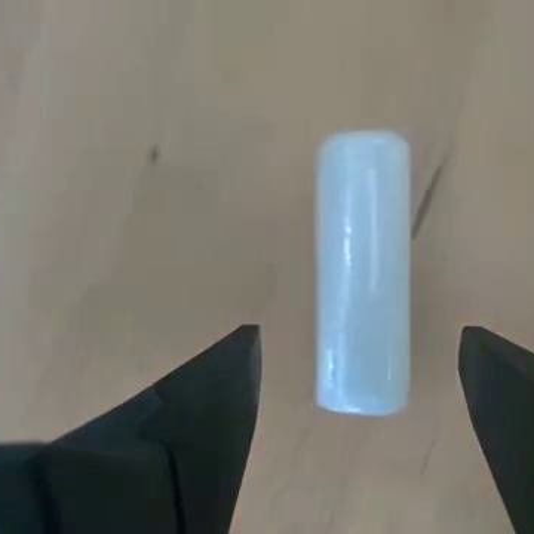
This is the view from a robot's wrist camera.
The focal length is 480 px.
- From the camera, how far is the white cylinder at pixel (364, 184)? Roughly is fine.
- about 12 cm
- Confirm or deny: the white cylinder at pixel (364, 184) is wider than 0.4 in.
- yes
